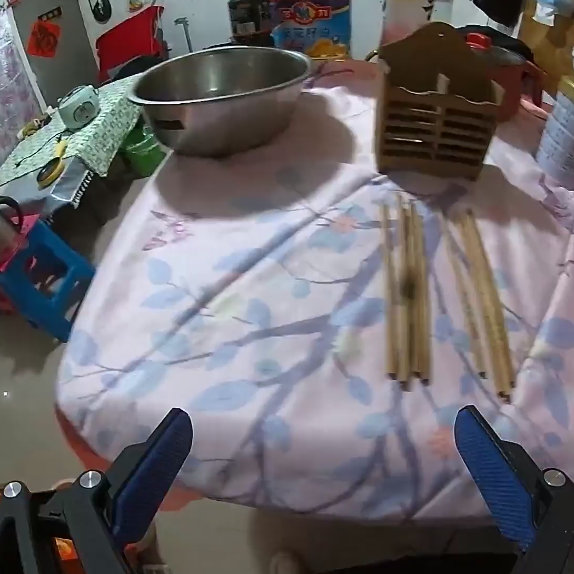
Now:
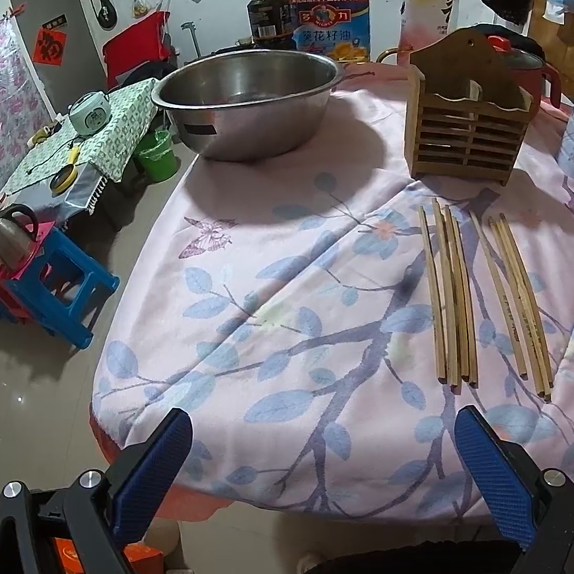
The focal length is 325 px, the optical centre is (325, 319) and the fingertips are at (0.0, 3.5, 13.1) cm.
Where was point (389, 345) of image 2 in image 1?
[337, 339]
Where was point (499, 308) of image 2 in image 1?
[459, 304]
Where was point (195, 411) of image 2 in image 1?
[146, 398]
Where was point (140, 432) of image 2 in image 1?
[96, 418]
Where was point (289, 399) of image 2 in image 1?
[234, 390]
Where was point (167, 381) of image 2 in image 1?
[123, 369]
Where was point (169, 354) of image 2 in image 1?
[126, 343]
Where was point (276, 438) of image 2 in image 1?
[218, 428]
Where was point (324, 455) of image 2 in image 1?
[264, 447]
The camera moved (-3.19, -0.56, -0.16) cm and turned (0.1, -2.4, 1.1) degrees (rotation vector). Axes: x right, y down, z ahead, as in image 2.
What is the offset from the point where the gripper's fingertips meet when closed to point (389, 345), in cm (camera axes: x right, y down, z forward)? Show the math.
Match in image 1: (337, 339)
Lens distortion: small
With the camera's turn undone = (337, 339) rotated by (-0.1, 2.4, -1.1) degrees = (351, 339)
Disparity in x = 351 - 389 = -38 px
Pixels from centre = 351 - 325 = 26 px
Depth = (focal length * move right - pixels from centre * move ahead) / disparity = (325 * (-3.19) - 26 * (-0.16)) / (-38) = (-1036.75 - (-4.16)) / (-38) = -1032.59 / (-38) = 27.2 cm
Right of the camera = (x - centre x) * depth / focal length = (389 - 325) * 27.2 / 325 = 5.4 cm
Down from the camera = (y - centre y) * depth / focal length = (345 - 319) * 27.2 / 325 = 2.2 cm
Offset = (right, down, depth) - fingertips = (5.4, 2.2, 27.2) - (0.0, 3.5, 13.1) = (5.4, -1.3, 14.1) cm
Is that point where the fingertips would close? no
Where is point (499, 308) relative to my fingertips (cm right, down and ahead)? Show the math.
Match in image 1: (459, 304)
Lens distortion: too large to triangulate
Depth by eye ≈ 28.1 cm
Right of the camera ≈ 16.7 cm
Down from the camera ≈ -1.0 cm
Offset = (right, down, depth) - fingertips = (16.7, -1.0, 28.1) - (0.0, 3.5, 13.1) = (16.7, -4.5, 15.0) cm
Is that point where the fingertips would close? no
